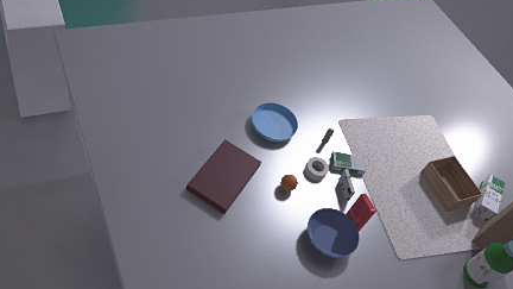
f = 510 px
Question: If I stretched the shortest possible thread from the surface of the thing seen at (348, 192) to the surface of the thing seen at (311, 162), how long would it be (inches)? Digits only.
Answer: 1.2

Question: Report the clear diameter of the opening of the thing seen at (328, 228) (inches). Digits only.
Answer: 4.4

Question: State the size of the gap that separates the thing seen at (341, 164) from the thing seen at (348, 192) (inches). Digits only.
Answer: 0.8

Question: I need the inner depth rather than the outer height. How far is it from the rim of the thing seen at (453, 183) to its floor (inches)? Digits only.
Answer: 1.9

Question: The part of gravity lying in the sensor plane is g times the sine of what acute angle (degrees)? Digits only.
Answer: 40

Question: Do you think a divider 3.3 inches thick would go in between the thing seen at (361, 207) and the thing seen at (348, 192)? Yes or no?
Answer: no

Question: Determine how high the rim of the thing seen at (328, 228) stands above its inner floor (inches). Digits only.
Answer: 1.2

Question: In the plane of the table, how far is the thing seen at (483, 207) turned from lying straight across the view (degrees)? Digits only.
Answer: 61

